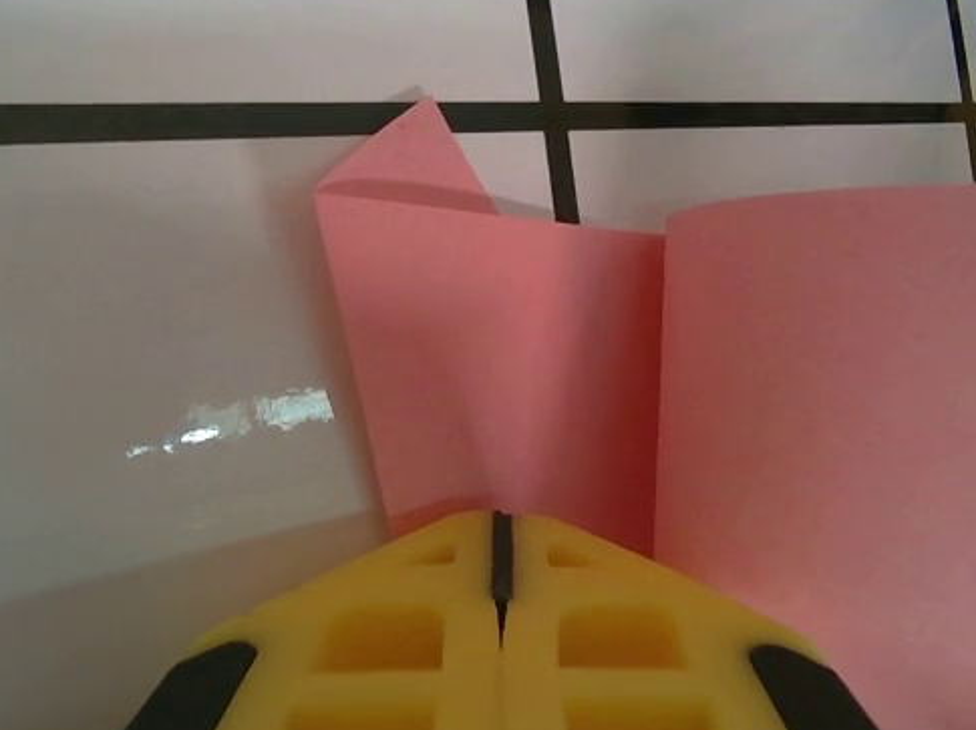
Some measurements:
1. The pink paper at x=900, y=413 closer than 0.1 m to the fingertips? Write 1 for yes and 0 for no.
1
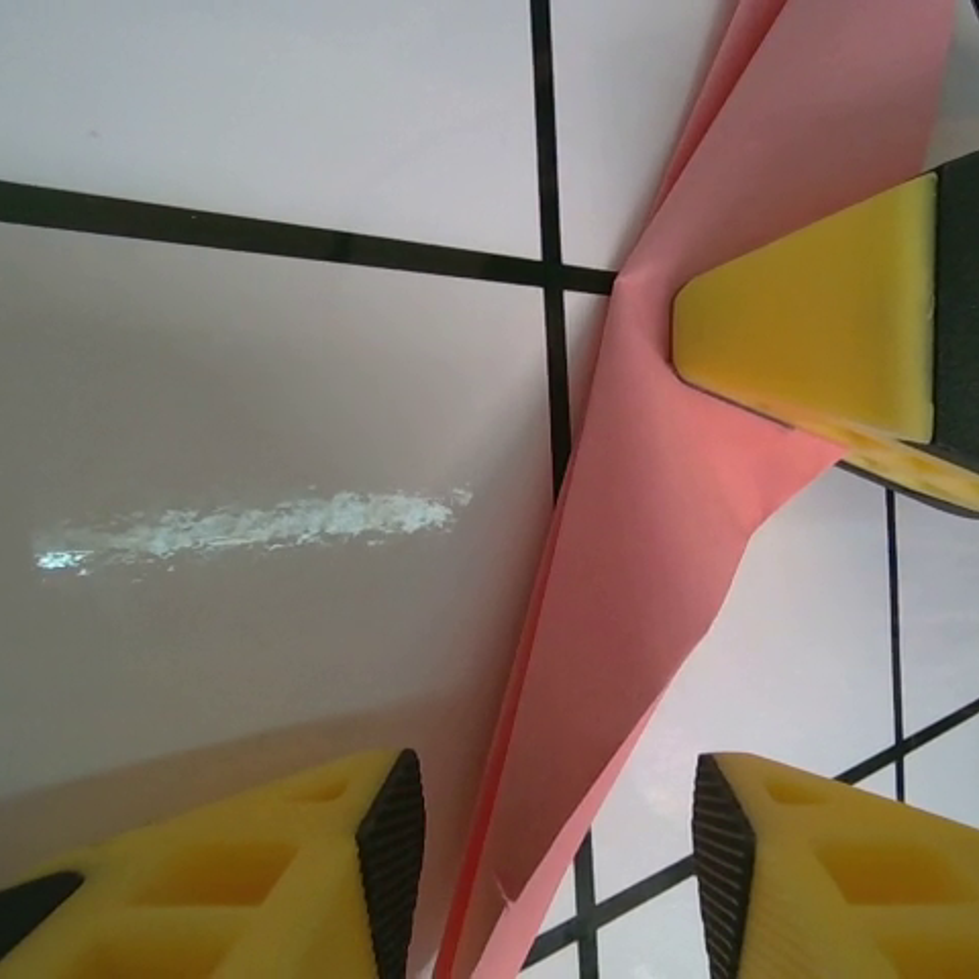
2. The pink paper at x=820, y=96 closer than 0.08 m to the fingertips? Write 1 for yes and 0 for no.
0
